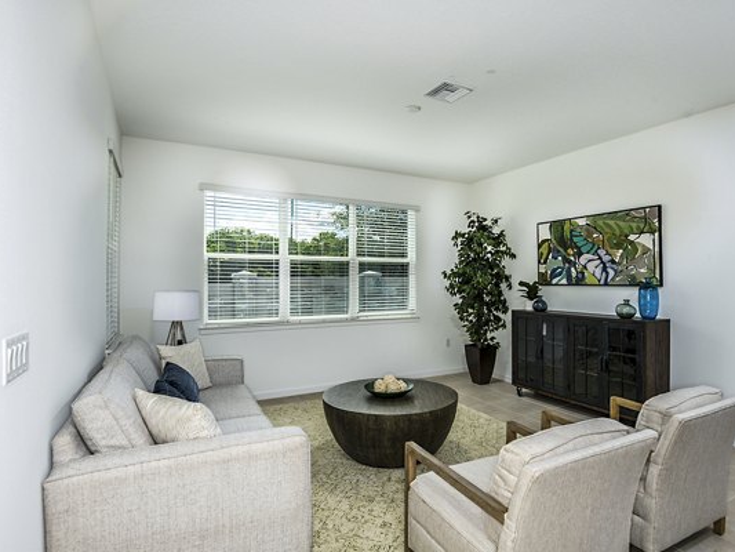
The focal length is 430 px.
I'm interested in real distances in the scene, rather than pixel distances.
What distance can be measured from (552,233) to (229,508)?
4.41m

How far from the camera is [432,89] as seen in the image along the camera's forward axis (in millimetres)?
3182

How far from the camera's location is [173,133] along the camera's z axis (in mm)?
4217

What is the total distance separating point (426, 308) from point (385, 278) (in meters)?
0.75

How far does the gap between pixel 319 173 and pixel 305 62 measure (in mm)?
2363

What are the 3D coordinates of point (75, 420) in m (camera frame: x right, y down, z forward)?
(-1.14, 0.56, 1.73)

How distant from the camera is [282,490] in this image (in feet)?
5.75

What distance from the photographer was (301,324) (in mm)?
5024

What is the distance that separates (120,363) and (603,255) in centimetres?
429

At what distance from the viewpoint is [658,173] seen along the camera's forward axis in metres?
3.87

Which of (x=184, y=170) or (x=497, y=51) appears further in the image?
(x=184, y=170)

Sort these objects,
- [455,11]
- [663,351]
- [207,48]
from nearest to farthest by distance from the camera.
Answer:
[455,11] < [207,48] < [663,351]

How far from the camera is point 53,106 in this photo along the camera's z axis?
5.50 ft

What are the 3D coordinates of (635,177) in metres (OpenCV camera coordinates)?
(2.60, -0.96, 4.06)

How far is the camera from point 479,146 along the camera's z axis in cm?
452

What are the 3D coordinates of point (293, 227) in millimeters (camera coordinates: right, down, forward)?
(-862, -572, 5048)

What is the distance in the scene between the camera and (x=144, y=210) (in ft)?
14.4

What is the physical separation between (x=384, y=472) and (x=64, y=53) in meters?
2.88

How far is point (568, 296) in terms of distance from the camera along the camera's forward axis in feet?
15.5

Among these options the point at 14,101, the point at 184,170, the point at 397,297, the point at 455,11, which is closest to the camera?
the point at 14,101

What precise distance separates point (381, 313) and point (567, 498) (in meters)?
4.24

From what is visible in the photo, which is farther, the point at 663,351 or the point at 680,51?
the point at 663,351

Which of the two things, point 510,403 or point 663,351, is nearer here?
point 663,351
